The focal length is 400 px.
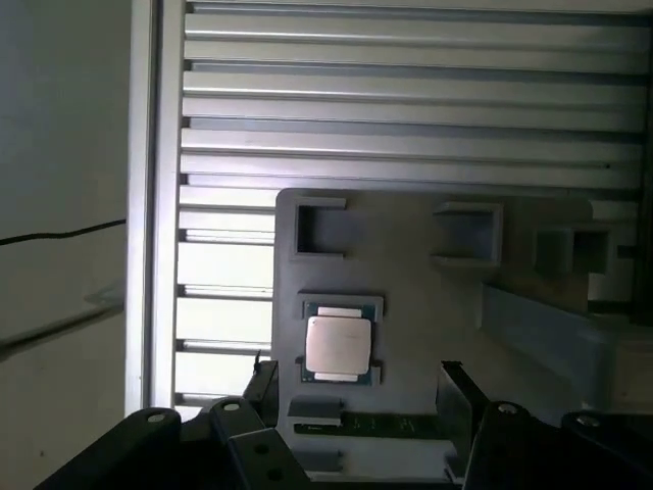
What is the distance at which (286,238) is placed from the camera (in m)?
0.28

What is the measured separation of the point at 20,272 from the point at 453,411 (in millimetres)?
1370

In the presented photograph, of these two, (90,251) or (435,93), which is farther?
(90,251)

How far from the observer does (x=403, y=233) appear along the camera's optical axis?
276 mm

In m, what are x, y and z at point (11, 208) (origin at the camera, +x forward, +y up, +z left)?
(1.138, 0.118, 0.901)

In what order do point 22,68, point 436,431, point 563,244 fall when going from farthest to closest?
point 22,68, point 436,431, point 563,244

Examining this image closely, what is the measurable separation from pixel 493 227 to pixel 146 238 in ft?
0.76

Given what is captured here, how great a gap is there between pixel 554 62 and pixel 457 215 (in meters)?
0.13

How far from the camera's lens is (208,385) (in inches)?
11.45

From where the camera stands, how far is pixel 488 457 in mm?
82

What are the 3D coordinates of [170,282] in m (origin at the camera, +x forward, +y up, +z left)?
(0.288, -0.023, 0.112)

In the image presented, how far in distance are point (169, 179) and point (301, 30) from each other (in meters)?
0.14

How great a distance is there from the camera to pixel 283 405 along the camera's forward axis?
0.28m

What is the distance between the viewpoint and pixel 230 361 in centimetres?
29.0

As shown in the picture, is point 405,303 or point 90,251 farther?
point 90,251

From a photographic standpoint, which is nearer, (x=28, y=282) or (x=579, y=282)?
(x=579, y=282)

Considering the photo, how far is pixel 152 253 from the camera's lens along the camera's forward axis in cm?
29.0

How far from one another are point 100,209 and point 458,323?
113.5 centimetres

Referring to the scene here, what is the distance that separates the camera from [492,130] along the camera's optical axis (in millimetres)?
279

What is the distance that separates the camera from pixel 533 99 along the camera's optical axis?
27.7 cm

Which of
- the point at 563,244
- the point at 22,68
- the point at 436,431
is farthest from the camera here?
the point at 22,68

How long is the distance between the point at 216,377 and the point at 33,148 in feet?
3.90

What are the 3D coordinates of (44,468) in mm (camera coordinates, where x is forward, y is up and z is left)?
(1169, -639, 829)
